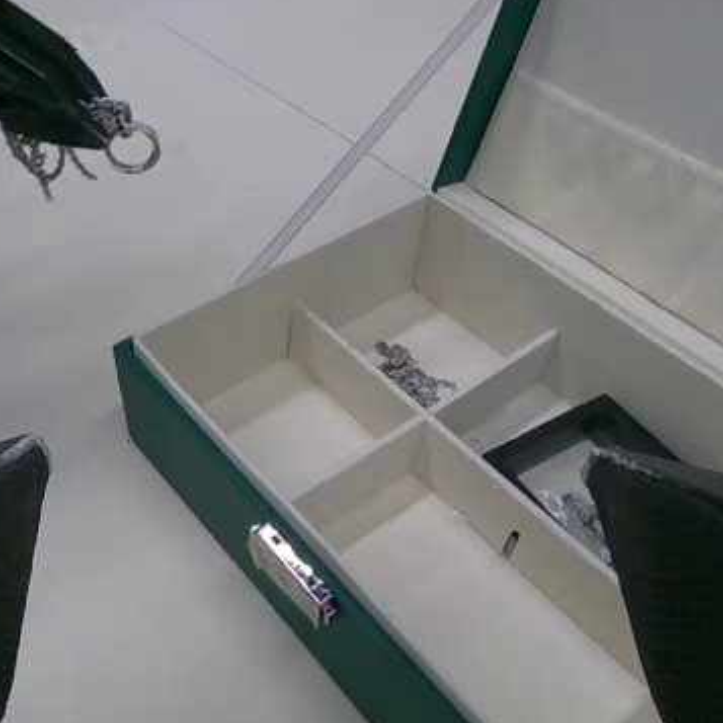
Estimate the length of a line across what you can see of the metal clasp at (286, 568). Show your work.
True size: about 3.6 cm
Edges: (250, 532), (333, 615)
Size in the image = sqrt((333 - 250)^2 + (615 - 532)^2) = 117 px
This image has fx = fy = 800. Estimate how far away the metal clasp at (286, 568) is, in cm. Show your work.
Distance from the camera = focal length * true size / size in the image = 800 * 3.6 / 117 = 24.6 cm
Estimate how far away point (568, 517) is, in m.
0.305
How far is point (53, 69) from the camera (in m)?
0.259
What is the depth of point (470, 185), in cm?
37.0
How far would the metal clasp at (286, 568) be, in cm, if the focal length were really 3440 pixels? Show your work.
Distance from the camera = focal length * true size / size in the image = 3440 * 3.6 / 117 = 105.8 cm
